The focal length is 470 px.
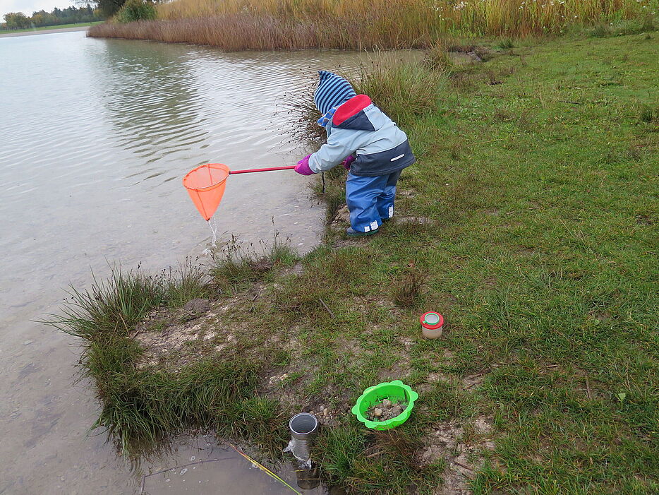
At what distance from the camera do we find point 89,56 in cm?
2308

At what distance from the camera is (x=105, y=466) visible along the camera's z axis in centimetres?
278

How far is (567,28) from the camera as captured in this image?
40.3ft

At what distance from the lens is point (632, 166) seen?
484cm

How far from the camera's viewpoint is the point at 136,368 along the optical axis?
3197mm

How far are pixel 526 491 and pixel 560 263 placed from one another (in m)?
1.91

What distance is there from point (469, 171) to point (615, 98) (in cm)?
333

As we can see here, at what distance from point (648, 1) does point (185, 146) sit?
1241cm

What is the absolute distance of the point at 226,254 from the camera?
4875mm

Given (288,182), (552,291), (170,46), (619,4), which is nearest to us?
(552,291)

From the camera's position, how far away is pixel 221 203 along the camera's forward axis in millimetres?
6133

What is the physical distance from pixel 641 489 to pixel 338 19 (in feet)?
53.2

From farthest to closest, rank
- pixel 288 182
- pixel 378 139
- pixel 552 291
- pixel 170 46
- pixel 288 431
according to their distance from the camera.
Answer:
1. pixel 170 46
2. pixel 288 182
3. pixel 378 139
4. pixel 552 291
5. pixel 288 431

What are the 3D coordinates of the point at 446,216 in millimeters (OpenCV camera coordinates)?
(1124, -299, 4500)

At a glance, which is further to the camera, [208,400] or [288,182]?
[288,182]

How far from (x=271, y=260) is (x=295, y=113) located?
5396mm

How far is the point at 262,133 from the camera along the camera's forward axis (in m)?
8.50

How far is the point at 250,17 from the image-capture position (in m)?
19.4

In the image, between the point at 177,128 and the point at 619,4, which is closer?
the point at 177,128

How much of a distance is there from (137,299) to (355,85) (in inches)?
208

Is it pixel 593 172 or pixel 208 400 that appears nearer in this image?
pixel 208 400

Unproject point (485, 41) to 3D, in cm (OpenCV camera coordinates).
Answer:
(429, -566, 1284)

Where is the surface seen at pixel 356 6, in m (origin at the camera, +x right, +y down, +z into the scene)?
(0.89, -7.90, 15.35)
